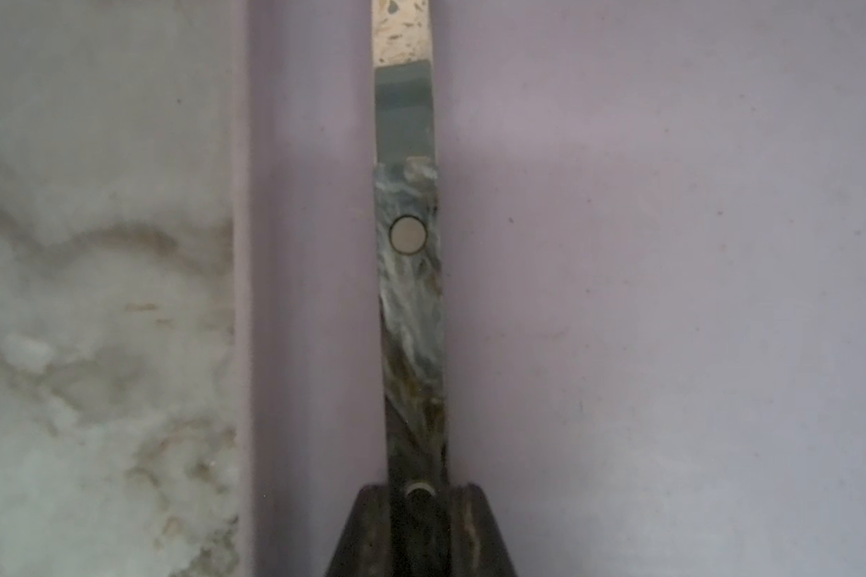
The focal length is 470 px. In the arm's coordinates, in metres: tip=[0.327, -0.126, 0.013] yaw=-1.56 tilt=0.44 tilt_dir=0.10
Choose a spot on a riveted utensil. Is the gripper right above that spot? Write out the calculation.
Riveted utensil: at (405, 271)
Going straight down, the gripper lands at: (429, 503)
Error right in the image ≈ -0.005 m
Error up in the image ≈ 0.045 m
Image right, in the arm's axes = (cos(yaw), sin(yaw)) = (cos(-1.56), sin(-1.56)) = (0.011, -1.000)
Image up, in the arm's axes = (-sin(yaw), cos(yaw)) = (1.000, 0.011)
Move = error right × image right + error up × image up = -0.005 × (0.011, -1.000) + 0.045 × (1.000, 0.011) = (0.045, 0.005) m
Target = tip + move = (0.327, -0.126) + (0.045, 0.005) = (0.372, -0.121) m
Length of the move = √(0.045² + 0.005²) = 0.045 m
Lined up (within 0.02 m)? 0.045 ≥ 0.02, so no
